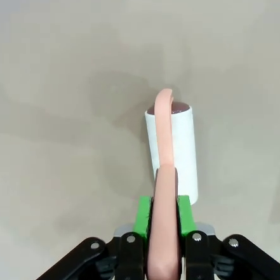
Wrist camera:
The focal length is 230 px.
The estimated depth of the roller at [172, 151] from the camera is 0.177 metres.
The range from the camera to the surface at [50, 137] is 0.217 metres.
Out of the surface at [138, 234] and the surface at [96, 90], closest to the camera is the surface at [138, 234].
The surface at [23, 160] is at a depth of 0.215 metres.
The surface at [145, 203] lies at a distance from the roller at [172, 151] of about 0.055 metres.
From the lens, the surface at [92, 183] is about 0.241 metres away.
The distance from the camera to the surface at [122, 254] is 0.094 metres.
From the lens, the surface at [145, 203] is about 0.137 metres away.
